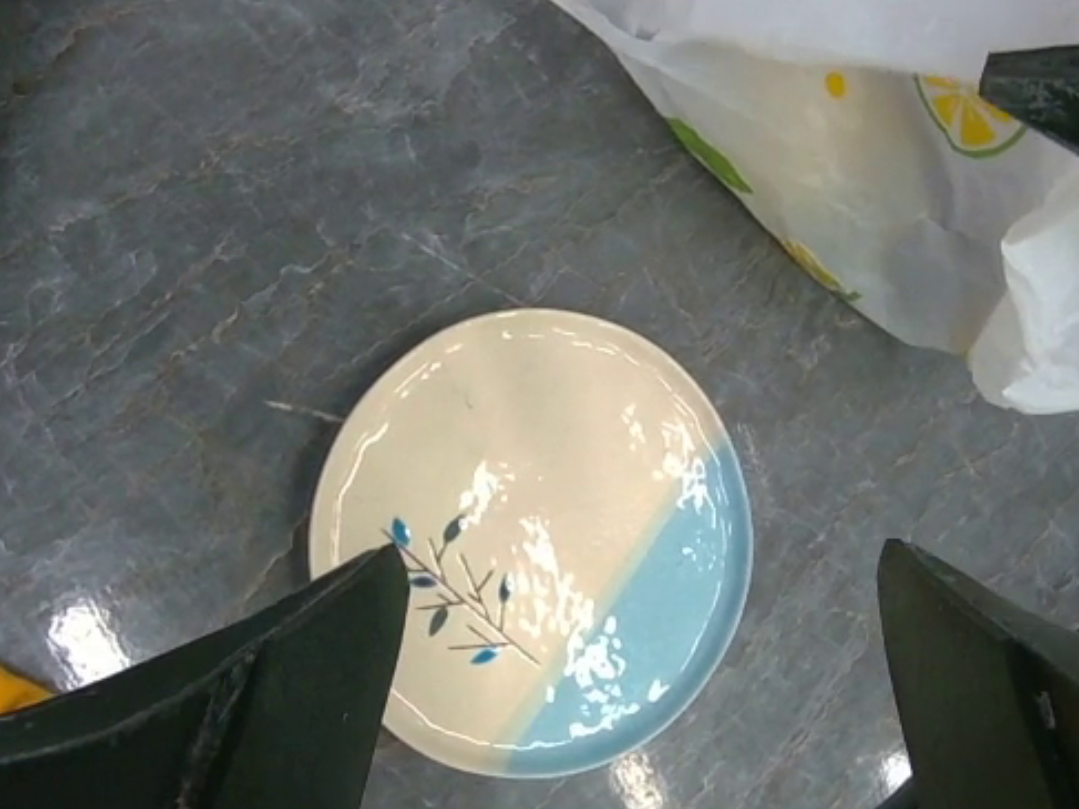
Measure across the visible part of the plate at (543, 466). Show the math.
True size ≈ 20.7 cm
Edges: (439, 335), (635, 745)
Size in pixels = √((635 − 439)² + (745 − 335)²) = 454 px
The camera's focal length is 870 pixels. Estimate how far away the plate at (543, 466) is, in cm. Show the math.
Distance = focal length × true size / size in pixels = 870 × 20.7 / 454 = 39.7 cm
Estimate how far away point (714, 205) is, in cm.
45.4
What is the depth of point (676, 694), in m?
0.418
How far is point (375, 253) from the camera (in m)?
0.373
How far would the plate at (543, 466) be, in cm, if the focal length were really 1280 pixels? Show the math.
Distance = focal length × true size / size in pixels = 1280 × 20.7 / 454 = 58.4 cm
